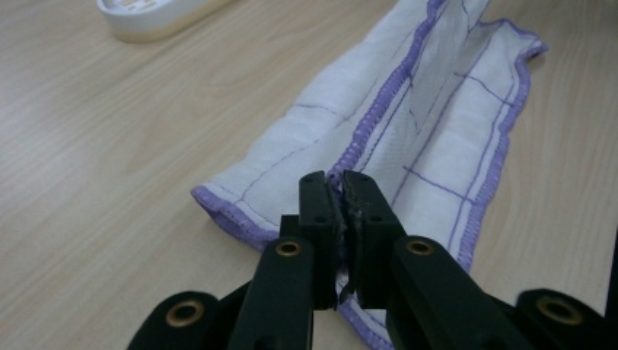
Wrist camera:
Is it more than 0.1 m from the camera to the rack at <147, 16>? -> yes
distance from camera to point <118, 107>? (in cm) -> About 22.2 cm from the camera.
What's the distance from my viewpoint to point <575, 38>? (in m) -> About 0.268 m.
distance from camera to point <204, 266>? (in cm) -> The camera is 15.5 cm from point <204, 266>.
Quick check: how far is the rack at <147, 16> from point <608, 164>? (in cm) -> I'd say 33.9 cm.
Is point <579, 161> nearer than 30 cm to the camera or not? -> yes
